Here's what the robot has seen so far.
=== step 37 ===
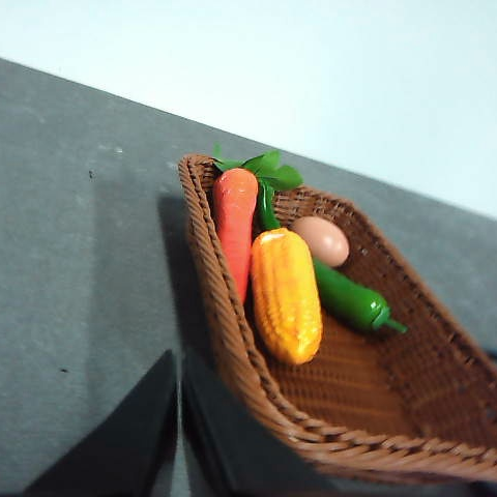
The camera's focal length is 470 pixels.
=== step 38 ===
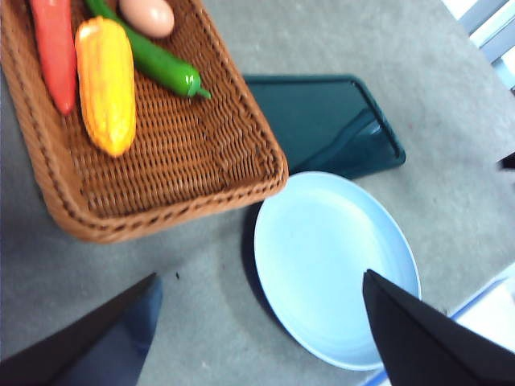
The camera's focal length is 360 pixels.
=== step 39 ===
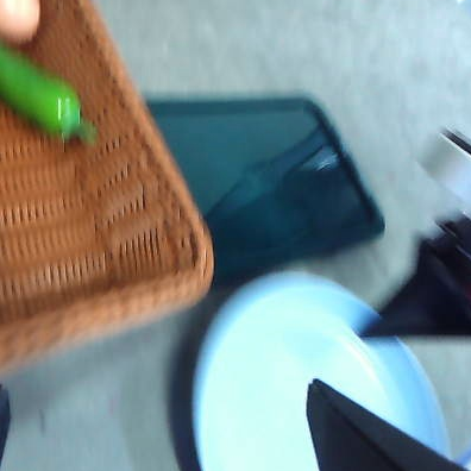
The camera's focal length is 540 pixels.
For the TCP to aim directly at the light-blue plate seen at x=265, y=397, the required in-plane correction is 2.9 inches right and 5.8 inches down.
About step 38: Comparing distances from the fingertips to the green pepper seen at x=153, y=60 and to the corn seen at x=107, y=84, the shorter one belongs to the corn.
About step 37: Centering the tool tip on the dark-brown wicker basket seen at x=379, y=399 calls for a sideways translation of 5.4 inches right.
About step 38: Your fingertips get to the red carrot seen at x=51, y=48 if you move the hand 7.0 inches left, 3.0 inches up and 8.8 inches forward.
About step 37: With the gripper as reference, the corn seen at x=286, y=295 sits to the right.
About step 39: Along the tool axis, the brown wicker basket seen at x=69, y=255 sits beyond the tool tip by 8.7 inches.
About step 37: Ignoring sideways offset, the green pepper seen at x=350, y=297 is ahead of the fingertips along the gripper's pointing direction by 9.0 inches.
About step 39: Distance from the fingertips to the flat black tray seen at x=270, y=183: 15.2 inches.
